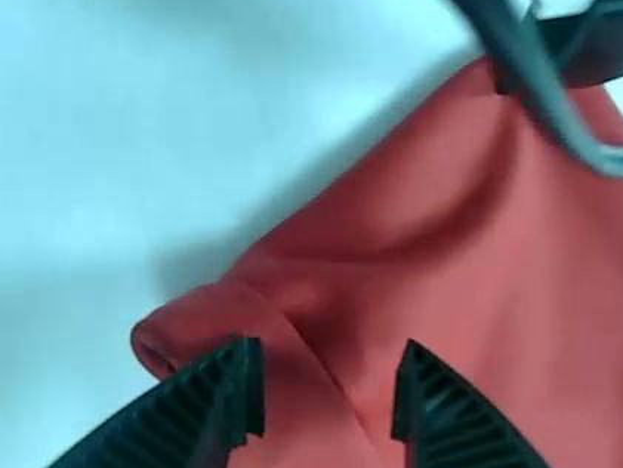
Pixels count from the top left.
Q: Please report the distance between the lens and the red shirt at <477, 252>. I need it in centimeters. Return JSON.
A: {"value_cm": 17.1}
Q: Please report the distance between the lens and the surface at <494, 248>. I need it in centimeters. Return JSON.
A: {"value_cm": 17.3}
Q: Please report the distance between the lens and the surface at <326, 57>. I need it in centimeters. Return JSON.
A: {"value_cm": 17.2}
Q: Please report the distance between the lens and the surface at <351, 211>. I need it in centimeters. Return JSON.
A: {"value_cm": 16.6}
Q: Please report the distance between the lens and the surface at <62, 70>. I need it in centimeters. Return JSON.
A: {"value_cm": 16.0}
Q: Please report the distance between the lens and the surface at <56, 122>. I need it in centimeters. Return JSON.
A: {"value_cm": 15.9}
